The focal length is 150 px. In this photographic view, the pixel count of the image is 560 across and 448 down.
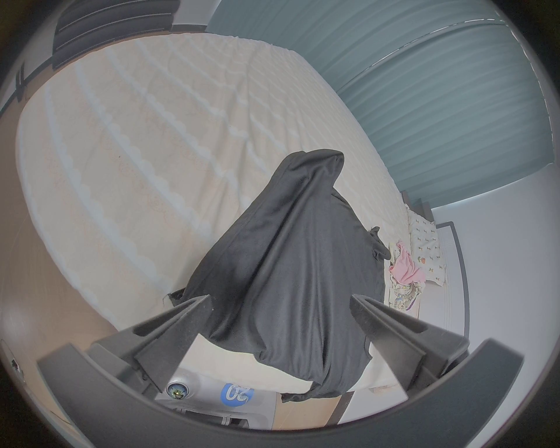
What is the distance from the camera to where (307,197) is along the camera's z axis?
0.288 meters

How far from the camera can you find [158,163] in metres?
0.150

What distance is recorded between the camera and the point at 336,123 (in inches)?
22.47

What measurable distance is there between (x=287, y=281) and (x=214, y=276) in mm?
108

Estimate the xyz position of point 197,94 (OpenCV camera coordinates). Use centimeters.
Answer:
(-14.8, -23.5, 19.9)

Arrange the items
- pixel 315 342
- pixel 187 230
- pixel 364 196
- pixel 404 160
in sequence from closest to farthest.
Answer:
1. pixel 187 230
2. pixel 315 342
3. pixel 364 196
4. pixel 404 160

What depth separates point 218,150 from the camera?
0.204m

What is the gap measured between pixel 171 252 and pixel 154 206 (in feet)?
0.182

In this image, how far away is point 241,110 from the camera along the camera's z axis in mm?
244

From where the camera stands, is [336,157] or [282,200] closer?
[282,200]

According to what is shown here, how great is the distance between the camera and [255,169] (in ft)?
0.785

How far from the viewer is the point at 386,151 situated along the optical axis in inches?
48.90

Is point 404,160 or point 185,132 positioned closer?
point 185,132

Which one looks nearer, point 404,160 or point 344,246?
point 344,246

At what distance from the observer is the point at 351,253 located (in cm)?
35.1

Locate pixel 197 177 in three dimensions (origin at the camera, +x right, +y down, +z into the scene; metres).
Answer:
(-0.107, -0.061, 0.179)

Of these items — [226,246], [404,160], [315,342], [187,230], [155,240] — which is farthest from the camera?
[404,160]

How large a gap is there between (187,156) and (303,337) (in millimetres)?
324

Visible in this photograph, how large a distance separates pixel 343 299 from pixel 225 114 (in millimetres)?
434

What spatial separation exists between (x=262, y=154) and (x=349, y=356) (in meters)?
0.487

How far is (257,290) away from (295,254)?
85 millimetres

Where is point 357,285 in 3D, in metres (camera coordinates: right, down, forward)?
(0.198, 0.156, 0.342)

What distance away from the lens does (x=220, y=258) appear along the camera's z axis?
0.171 meters
